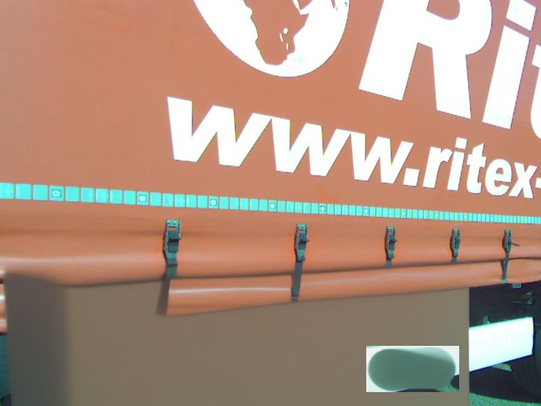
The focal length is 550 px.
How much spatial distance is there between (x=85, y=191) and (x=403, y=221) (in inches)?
87.6

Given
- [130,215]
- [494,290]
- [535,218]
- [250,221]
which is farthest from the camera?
[494,290]

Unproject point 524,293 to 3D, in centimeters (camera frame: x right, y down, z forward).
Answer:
(216, 74, 454)

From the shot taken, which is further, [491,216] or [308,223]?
[491,216]

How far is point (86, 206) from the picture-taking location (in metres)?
2.32

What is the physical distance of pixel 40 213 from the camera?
2415mm

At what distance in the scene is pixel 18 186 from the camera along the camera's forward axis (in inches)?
83.6

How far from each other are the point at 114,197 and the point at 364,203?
1.30m

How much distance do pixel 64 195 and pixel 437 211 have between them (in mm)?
2133

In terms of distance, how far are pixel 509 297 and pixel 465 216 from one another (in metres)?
1.51

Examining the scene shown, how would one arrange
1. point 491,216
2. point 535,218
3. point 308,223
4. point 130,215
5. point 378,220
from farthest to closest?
point 535,218, point 491,216, point 378,220, point 308,223, point 130,215

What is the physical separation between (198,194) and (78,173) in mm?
532

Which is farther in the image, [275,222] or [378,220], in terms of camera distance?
[378,220]

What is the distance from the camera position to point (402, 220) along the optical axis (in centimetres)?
359

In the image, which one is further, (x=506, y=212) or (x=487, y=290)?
(x=487, y=290)

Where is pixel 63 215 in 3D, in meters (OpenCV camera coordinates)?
(-0.90, 0.06, 2.48)

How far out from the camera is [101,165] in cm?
241

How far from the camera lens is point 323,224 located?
3321 millimetres

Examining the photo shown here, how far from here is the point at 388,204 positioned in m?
3.06

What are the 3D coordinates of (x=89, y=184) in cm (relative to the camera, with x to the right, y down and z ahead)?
(-79, -8, 248)

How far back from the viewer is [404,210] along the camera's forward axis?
3103 mm

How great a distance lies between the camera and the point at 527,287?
4543mm

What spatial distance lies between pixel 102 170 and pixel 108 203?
0.33m
